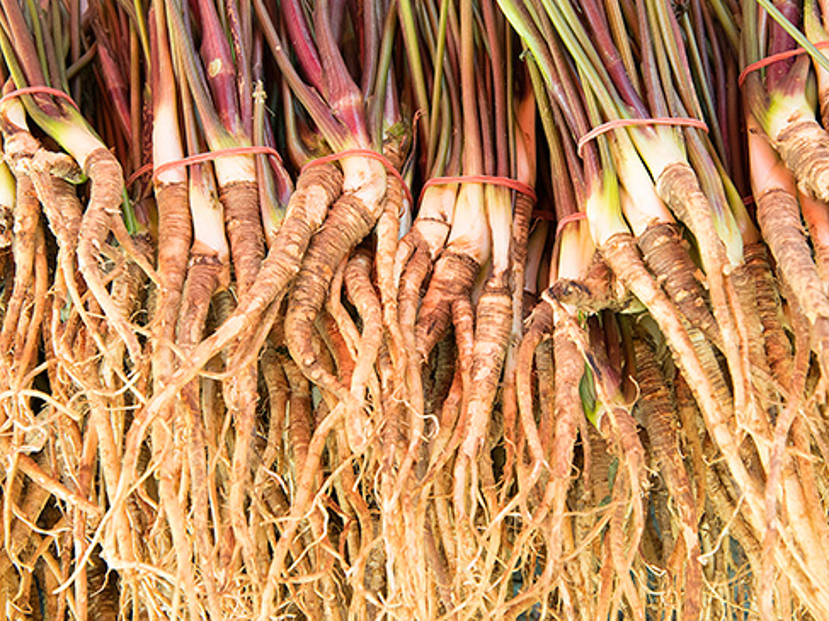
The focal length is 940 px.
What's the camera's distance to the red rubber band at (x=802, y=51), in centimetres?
45.9
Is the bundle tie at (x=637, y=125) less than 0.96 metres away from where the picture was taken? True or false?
true
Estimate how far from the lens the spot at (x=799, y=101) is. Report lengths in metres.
0.447
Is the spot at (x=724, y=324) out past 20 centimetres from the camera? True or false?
true
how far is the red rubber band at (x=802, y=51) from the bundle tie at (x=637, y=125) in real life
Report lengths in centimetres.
9.2
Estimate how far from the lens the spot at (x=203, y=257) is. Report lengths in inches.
17.8
